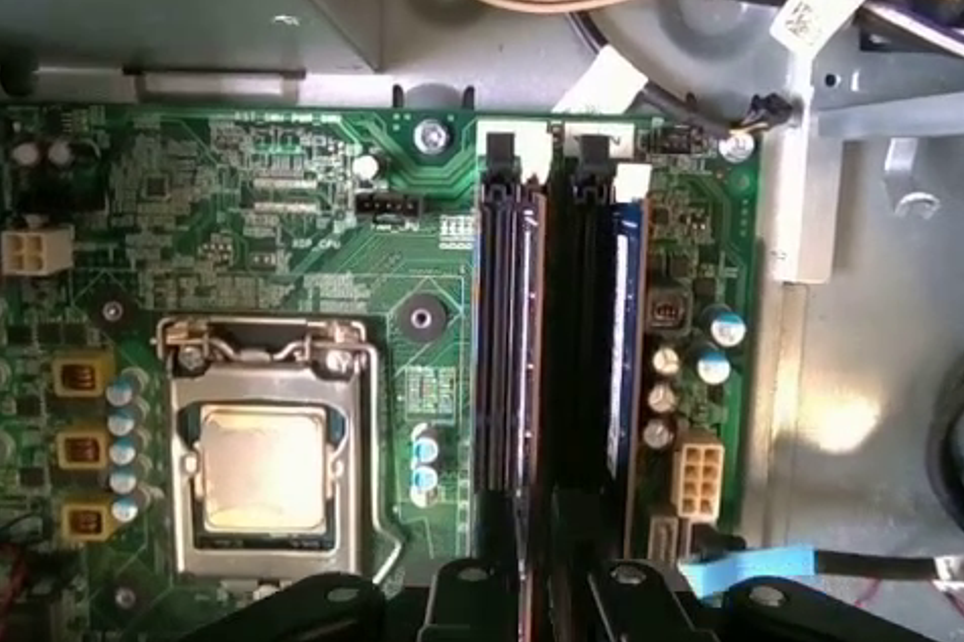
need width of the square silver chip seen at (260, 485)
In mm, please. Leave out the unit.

31

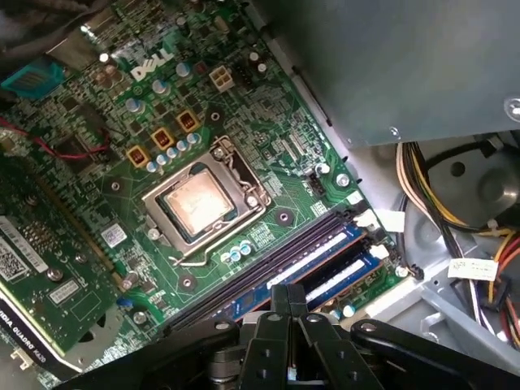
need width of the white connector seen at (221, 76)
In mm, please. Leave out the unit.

11

